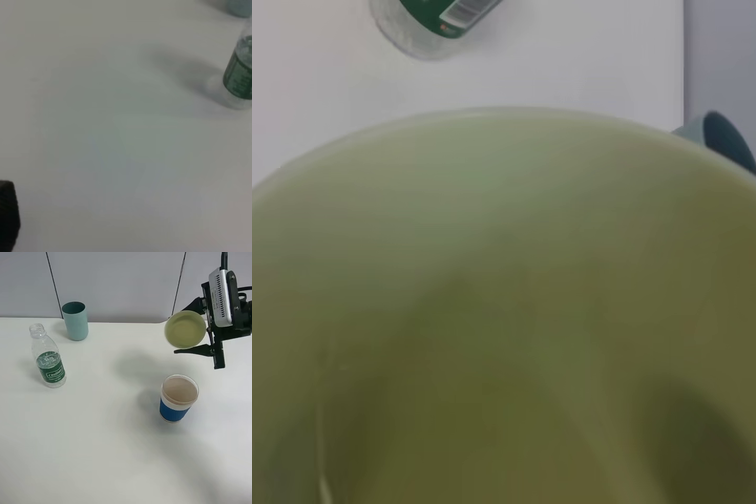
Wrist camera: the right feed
| the spot at (560, 23) observed depth | 55.9 centimetres. |
| direct distance the spot at (484, 92)–the spot at (268, 60) | 17.1 centimetres. |
| Euclidean distance the spot at (709, 90) to the spot at (355, 62) | 42.1 centimetres. |
| measured distance the spot at (365, 44) to the spot at (560, 23) | 24.5 centimetres. |
| the spot at (749, 439) observed depth | 11.1 centimetres. |
| the spot at (365, 44) camera distance | 36.7 centimetres. |
| the spot at (268, 60) observed depth | 31.1 centimetres. |
| the spot at (484, 92) depth value | 44.7 centimetres. |
